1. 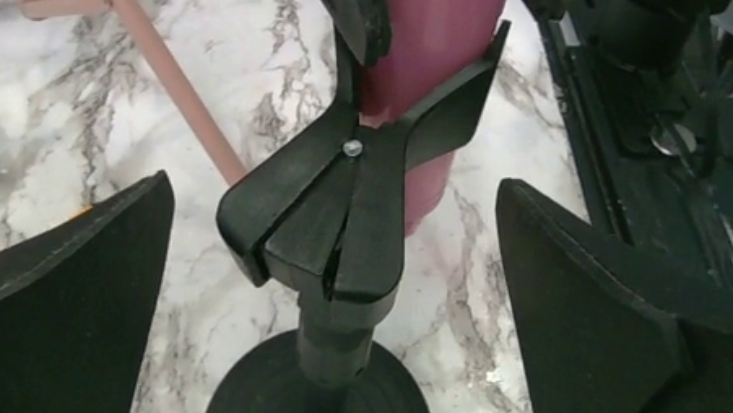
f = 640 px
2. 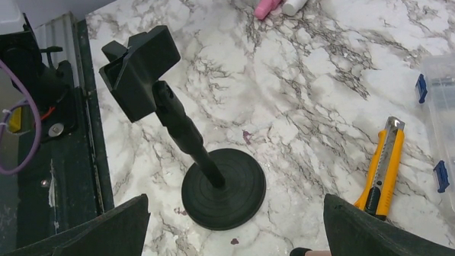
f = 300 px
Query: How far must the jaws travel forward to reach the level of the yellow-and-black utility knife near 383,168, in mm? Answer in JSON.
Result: {"result_mm": 131}
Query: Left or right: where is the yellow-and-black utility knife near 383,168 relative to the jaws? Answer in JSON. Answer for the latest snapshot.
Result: {"result": "right"}
